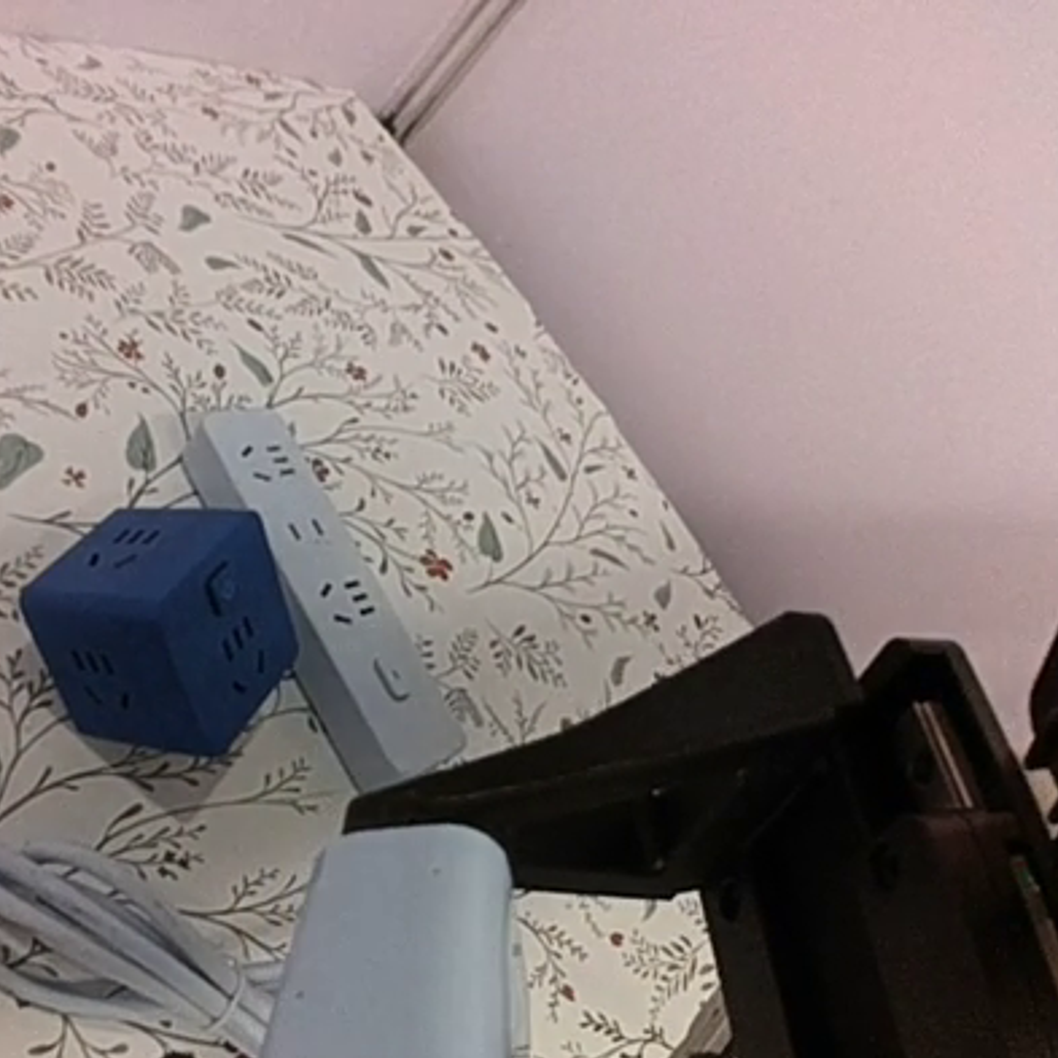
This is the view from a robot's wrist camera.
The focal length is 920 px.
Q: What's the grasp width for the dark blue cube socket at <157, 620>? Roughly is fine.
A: That'd be about 8 centimeters.
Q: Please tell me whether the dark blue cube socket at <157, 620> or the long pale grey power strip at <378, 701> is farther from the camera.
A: The long pale grey power strip is the farther one.
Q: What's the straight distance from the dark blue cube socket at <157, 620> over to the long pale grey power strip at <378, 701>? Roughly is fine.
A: About 12 centimeters.
